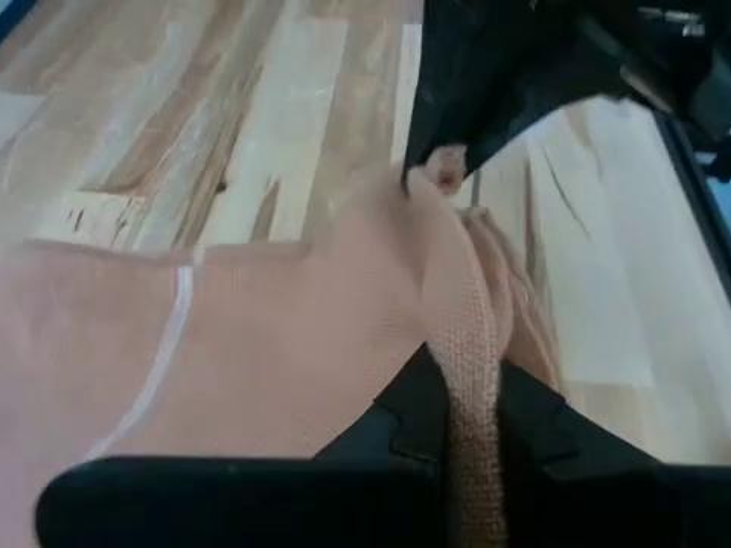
What is the direct line distance between pixel (233, 312) and pixel (675, 216)? Use mm.
Answer: 275 mm.
Estimate how far from the lens pixel (591, 370) is. Use mm.
Answer: 235 mm.
Pixel (14, 84) is how far from the camera? Use mm.
Answer: 348 mm.
Camera distance of pixel (579, 248)? Use mm.
Answer: 284 mm.
How far is pixel (721, 267) from me, looking through this camera? Use mm.
Answer: 280 mm.
